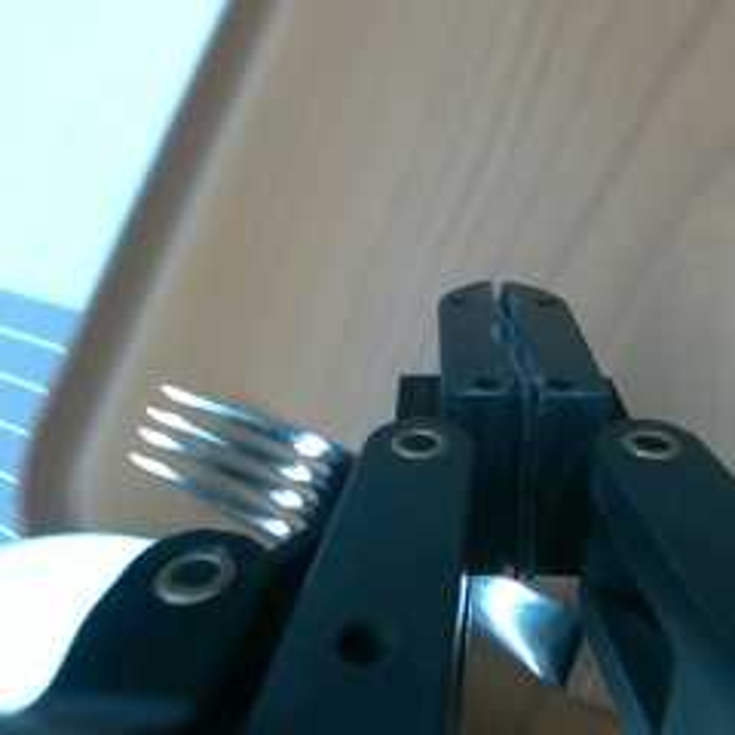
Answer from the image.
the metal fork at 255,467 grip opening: 2 cm
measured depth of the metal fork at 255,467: 15 cm
